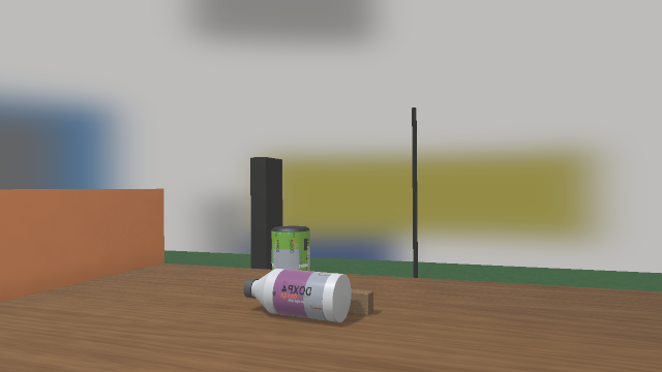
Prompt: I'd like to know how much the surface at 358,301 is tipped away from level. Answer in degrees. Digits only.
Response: 90

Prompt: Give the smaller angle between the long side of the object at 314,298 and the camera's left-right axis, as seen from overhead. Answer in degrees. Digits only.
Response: 25

